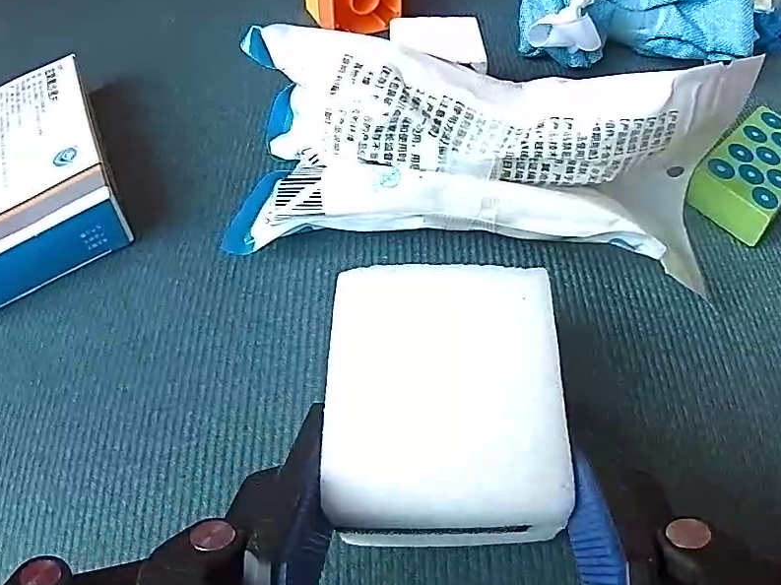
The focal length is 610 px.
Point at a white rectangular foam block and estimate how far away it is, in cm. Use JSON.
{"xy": [447, 392], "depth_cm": 10.6}
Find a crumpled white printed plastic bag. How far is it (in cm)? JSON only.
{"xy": [482, 151], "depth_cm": 14.4}
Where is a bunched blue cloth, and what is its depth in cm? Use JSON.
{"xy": [634, 13], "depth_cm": 22.4}
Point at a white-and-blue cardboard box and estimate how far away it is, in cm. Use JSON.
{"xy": [24, 185], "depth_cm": 15.1}
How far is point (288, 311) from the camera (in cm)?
15.5
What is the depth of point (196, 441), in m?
0.13
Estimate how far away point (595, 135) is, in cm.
13.8
